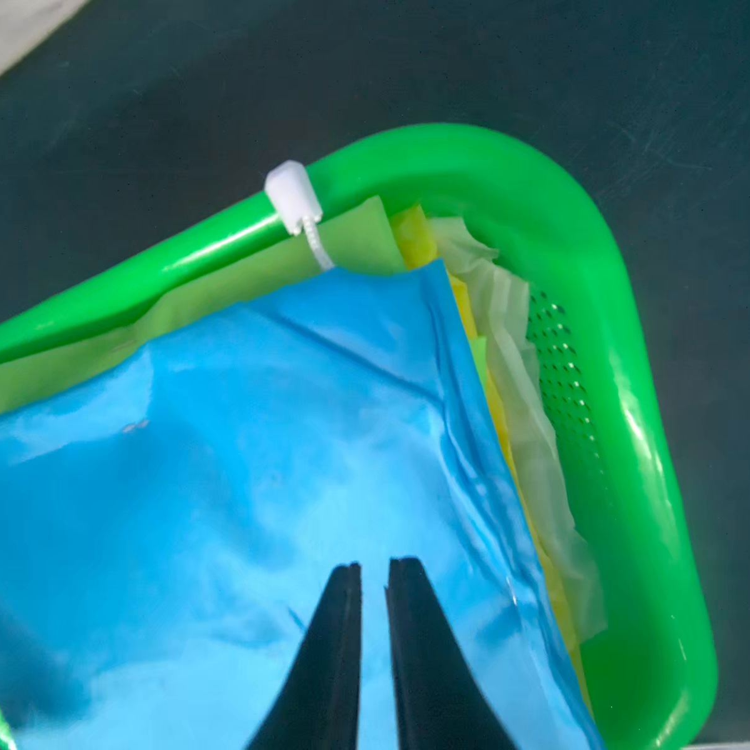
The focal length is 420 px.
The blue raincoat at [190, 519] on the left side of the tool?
Yes
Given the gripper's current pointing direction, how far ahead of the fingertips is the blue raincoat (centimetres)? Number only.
4.2
